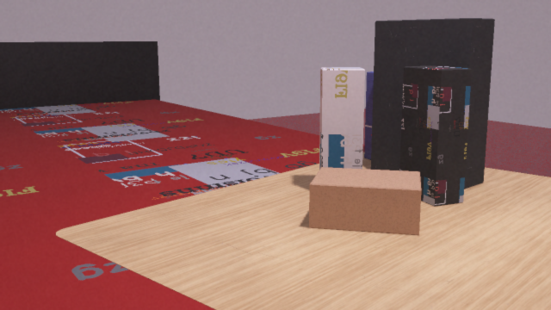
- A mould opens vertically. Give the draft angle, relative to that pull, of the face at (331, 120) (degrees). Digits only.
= 0
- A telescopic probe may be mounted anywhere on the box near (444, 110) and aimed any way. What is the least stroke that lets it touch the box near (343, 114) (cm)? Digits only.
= 3.6
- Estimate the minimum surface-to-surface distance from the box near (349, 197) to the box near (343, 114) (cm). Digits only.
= 3.7
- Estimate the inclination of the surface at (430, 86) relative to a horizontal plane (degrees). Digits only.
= 90
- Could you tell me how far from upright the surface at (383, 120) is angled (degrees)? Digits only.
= 0
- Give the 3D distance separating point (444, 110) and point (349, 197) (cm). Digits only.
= 12.0
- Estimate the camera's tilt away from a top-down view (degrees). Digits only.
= 79
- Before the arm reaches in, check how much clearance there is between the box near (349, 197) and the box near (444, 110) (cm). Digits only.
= 2.4
